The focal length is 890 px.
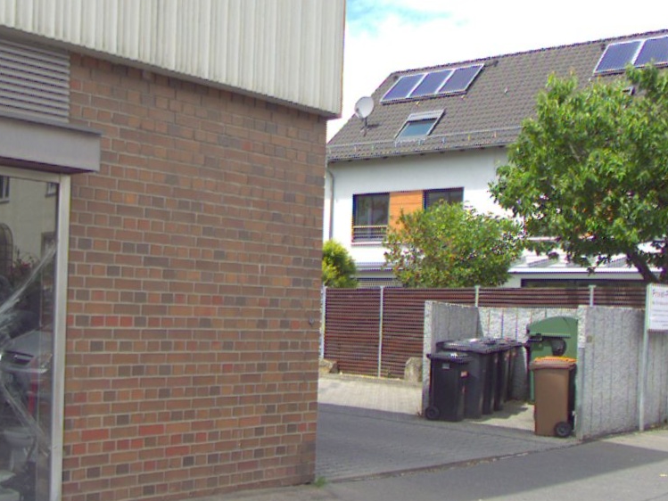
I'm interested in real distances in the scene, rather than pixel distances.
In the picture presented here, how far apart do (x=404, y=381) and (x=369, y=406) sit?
14.5 feet

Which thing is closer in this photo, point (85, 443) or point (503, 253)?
point (85, 443)

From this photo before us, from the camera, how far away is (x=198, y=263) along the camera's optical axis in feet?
21.3

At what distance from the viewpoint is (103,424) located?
227 inches

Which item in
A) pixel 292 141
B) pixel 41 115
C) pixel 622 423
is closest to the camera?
pixel 41 115

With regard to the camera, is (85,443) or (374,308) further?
(374,308)

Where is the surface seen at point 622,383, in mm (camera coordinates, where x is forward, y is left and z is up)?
(12466, -3625, -1693)

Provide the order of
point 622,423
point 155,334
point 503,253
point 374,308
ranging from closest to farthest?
point 155,334 → point 622,423 → point 374,308 → point 503,253

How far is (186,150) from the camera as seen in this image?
642cm

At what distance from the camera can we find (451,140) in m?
30.2

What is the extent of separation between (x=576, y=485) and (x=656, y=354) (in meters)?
5.45

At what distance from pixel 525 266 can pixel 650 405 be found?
13.4 metres

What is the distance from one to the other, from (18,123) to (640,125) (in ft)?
40.9

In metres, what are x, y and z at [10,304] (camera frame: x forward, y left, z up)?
(5.22, 1.99, -0.31)

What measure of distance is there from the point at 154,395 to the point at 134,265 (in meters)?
0.91

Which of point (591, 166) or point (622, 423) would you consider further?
point (591, 166)

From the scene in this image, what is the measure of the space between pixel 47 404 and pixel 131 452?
704 millimetres

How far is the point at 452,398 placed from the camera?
1264 centimetres

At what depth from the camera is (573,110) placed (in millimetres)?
16864

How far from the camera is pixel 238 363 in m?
6.81

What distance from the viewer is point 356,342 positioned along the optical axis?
19441mm

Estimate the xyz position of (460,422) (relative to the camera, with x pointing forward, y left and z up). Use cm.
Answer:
(1204, -159, -218)

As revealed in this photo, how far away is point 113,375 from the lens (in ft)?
19.2
